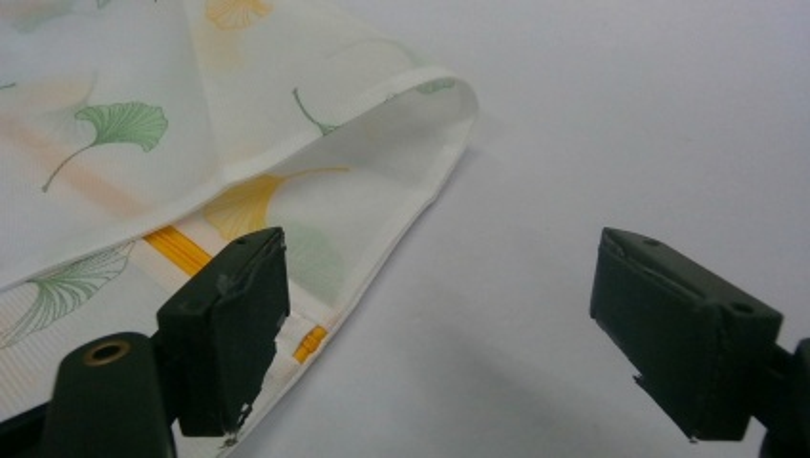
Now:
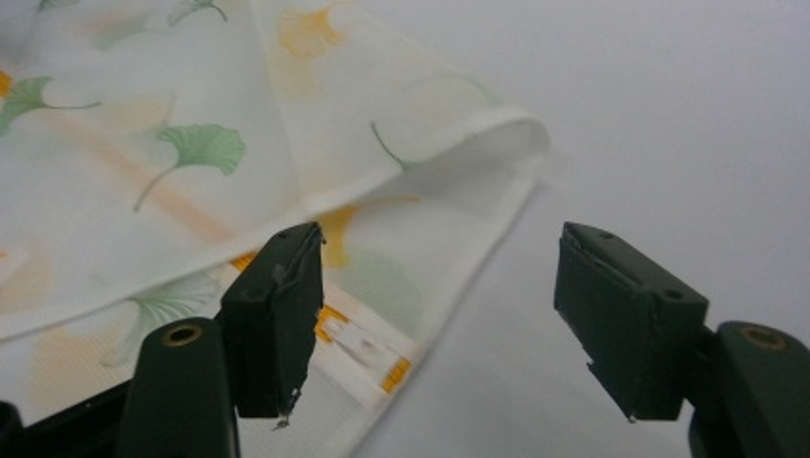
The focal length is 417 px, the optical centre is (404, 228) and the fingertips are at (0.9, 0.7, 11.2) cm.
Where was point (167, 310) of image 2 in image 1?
[69, 289]
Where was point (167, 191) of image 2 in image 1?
[80, 169]
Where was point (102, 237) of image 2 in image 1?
[3, 218]
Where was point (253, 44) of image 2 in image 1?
[181, 22]
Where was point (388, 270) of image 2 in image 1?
[310, 238]
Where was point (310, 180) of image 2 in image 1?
[229, 149]
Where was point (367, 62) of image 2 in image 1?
[293, 31]
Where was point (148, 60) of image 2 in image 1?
[71, 41]
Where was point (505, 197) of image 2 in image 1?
[434, 162]
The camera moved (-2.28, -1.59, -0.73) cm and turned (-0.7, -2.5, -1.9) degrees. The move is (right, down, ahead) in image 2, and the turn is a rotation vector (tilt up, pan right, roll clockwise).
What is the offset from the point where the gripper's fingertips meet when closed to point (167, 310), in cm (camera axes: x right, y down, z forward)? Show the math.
Same point in image 1: (69, 289)
Lens distortion: small
Without the rotation = (69, 289) rotated by (0.7, 2.5, 1.9) degrees = (97, 271)
Shift in x = 97 - 167 = -70 px
Pixels from centre = 97 - 404 = -307 px
Depth = (focal length * move right - pixels from centre * move ahead) / shift = (417 * (-2.28) - (-307) * (-0.73)) / (-70) = (-950.76 - 224.11) / (-70) = -1174.87 / (-70) = 16.8 cm
Right of the camera = (x - centre x) * depth / focal length = (167 - 404) * 16.8 / 417 = -9.5 cm
Down from the camera = (y - centre y) * depth / focal length = (310 - 228) * 16.8 / 417 = 3.3 cm
Offset = (right, down, depth) - fingertips = (-9.5, 3.3, 16.8) - (0.9, 0.7, 11.2) = (-10.4, 2.6, 5.6) cm
Is that point where the fingertips would close? no
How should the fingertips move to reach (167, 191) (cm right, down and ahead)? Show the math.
Same point in image 1: (80, 169)
Lens distortion: small
Without the rotation = (80, 169) rotated by (0.7, 2.5, 1.9) degrees = (110, 156)
Shift in x = 110 - 167 = -57 px
Pixels from centre = 110 - 404 = -294 px
Depth = (focal length * move right - pixels from centre * move ahead) / shift = (417 * (-2.28) - (-294) * (-0.73)) / (-57) = (-950.76 - 214.62) / (-57) = -1165.38 / (-57) = 20.4 cm
Right of the camera = (x - centre x) * depth / focal length = (167 - 404) * 20.4 / 417 = -11.6 cm
Down from the camera = (y - centre y) * depth / focal length = (191 - 228) * 20.4 / 417 = -1.8 cm
Offset = (right, down, depth) - fingertips = (-11.6, -1.8, 20.4) - (0.9, 0.7, 11.2) = (-12.5, -2.5, 9.2) cm
Is that point where the fingertips would close? no
